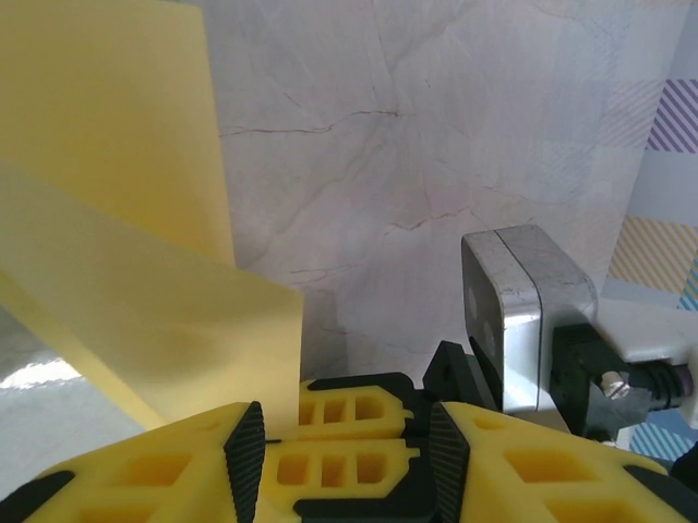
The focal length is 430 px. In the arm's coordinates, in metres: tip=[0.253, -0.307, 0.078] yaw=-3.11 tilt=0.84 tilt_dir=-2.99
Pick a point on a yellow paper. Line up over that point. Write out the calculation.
Yellow paper: pixel (197, 335)
Where the gripper would land: (254, 367)
Error right in the image ≈ -0.013 m
Error up in the image ≈ 0.014 m
Image right, in the arm's axes = (cos(yaw), sin(yaw)) = (cos(-3.11), sin(-3.11)) = (-1.000, -0.032)
Image up, in the arm's axes = (-sin(yaw), cos(yaw)) = (0.032, -1.000)
Move = error right × image right + error up × image up = -0.013 × (-1.000, -0.032) + 0.014 × (0.032, -1.000) = (0.013, -0.014) m
Target = tip + move = (0.253, -0.307) + (0.013, -0.014) = (0.266, -0.321) m
Length of the move = √(0.013² + (-0.014)²) = 0.019 m
Lined up before the move (within 0.02 m)? 0.019 < 0.02, so yes
